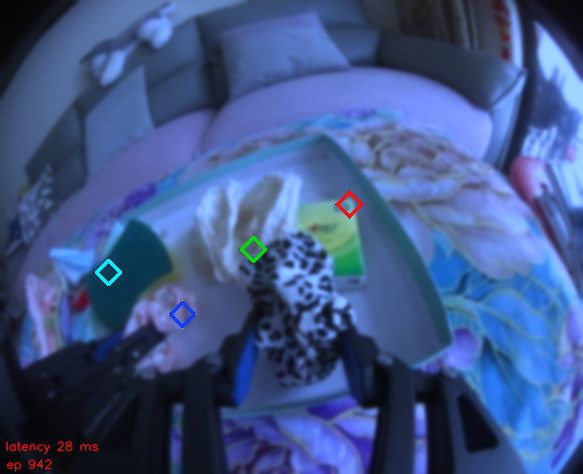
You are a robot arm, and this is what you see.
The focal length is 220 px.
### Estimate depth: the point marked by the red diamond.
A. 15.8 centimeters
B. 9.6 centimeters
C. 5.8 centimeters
A.

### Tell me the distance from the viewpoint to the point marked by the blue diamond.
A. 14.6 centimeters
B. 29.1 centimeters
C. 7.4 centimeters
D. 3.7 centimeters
A.

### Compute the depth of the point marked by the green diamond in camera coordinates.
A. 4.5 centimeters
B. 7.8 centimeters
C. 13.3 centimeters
C.

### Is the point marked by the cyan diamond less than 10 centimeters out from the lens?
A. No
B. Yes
A.

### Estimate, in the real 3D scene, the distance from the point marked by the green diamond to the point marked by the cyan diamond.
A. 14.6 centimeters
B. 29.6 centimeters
A.

